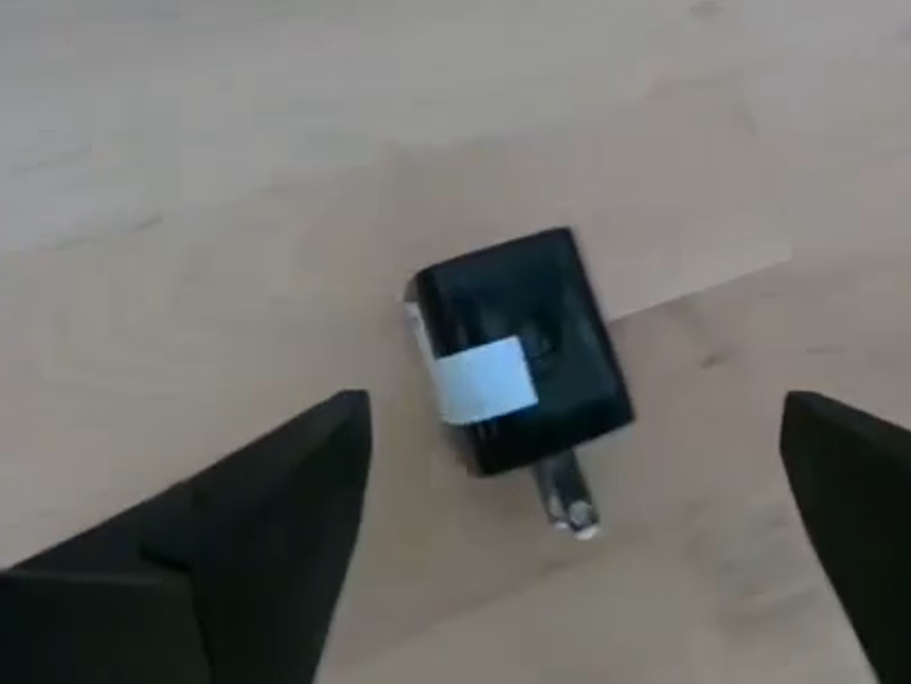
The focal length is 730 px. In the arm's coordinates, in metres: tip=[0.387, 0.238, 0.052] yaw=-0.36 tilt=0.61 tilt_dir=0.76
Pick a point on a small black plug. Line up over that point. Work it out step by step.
Small black plug: at (521, 354)
Where the gripper would land: (540, 417)
Gap right in the picture: about -0.003 m
Gap up in the picture: about 0.011 m
Picture right, in the arm's axes = (cos(yaw), sin(yaw)) = (cos(-0.36), sin(-0.36)) = (0.936, -0.352)
Picture up, in the arm's axes = (-sin(yaw), cos(yaw)) = (0.352, 0.936)
Move = gap right * picture right + gap up * picture up = -0.003 * (0.936, -0.352) + 0.011 * (0.352, 0.936) = (0.001, 0.011) m
Target = tip + move = (0.387, 0.238) + (0.001, 0.011) = (0.388, 0.249) m
Length of the move = sqrt(0.001^2 + 0.011^2) = 0.011 m
Already lined up (within 0.02 m)? 0.011 < 0.02, so yes
